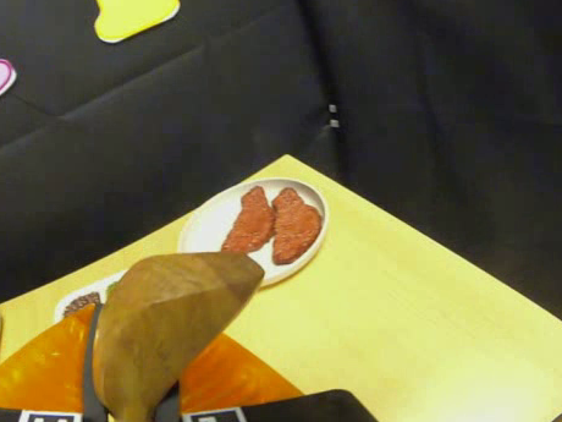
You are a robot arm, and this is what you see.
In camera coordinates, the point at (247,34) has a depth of 73.5 cm.
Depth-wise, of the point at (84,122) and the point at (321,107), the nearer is the point at (84,122).
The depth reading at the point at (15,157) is 54.0 cm.
